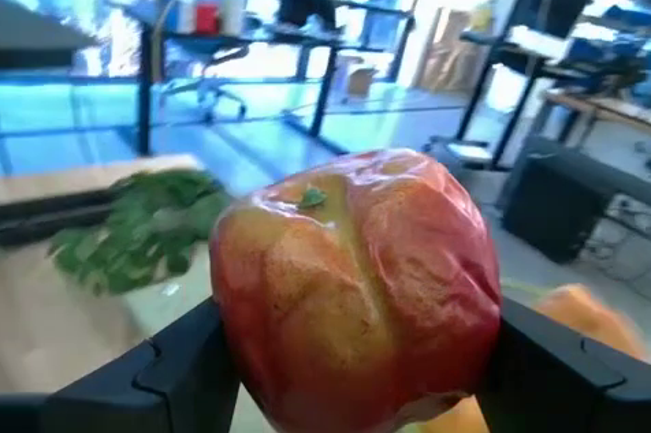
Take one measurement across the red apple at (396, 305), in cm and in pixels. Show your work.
True size ≈ 5.3 cm
Opposite edges: (219, 305), (501, 305)
Size in pixels = 501 − 219 = 282 px
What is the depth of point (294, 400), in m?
0.079
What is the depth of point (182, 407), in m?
0.064
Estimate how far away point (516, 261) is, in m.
2.450
